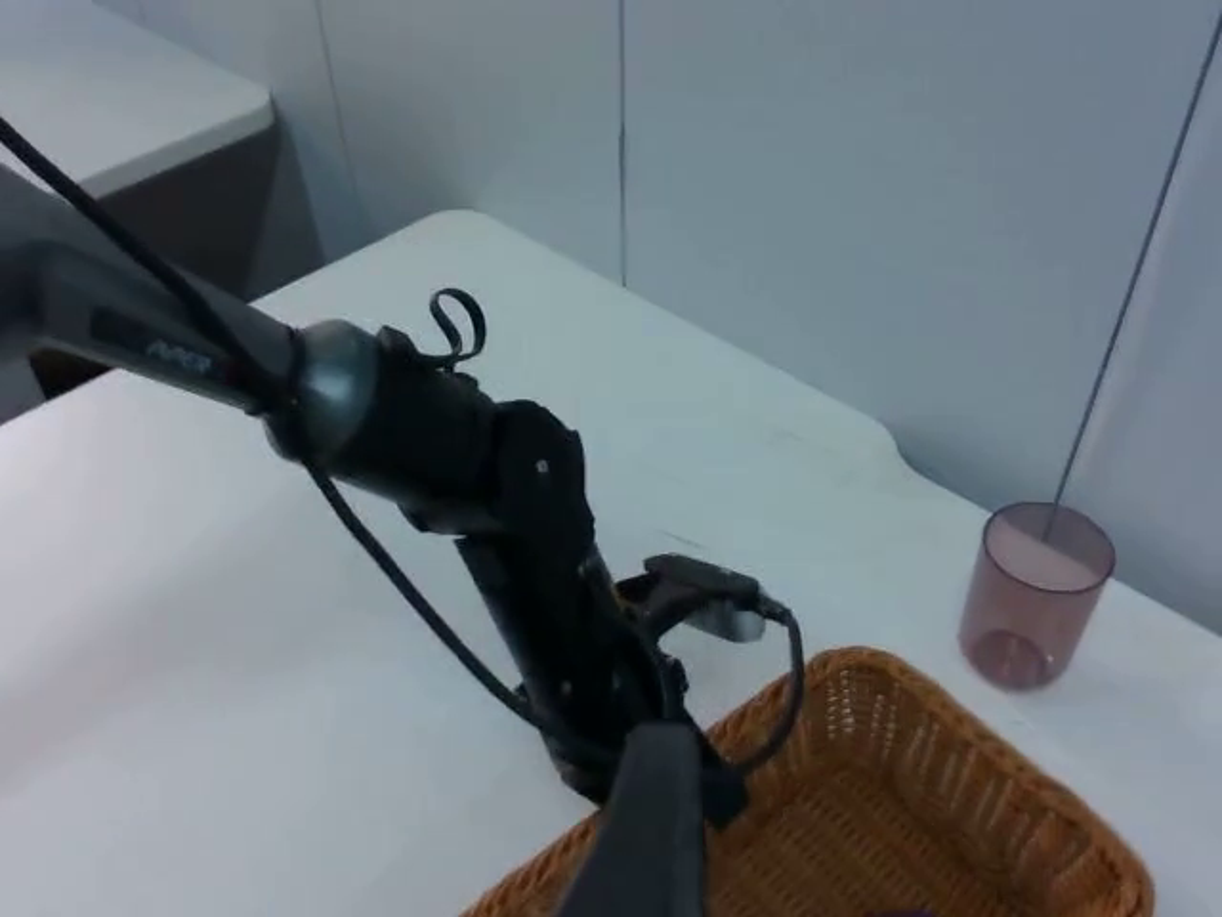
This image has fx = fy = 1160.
The object referred to as the cup is roughly 4.3 inches long.
